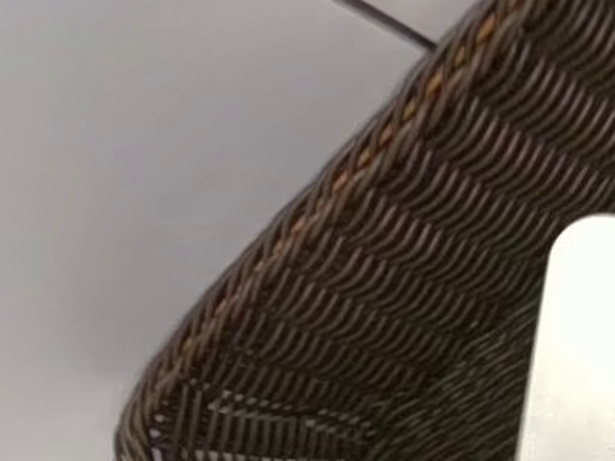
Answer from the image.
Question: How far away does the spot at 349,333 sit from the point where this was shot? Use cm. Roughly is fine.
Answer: 35 cm

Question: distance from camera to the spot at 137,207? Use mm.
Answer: 308 mm

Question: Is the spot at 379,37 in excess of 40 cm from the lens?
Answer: No

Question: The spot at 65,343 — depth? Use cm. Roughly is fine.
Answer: 34 cm

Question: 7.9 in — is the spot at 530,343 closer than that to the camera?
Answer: No

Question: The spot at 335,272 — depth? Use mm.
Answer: 328 mm

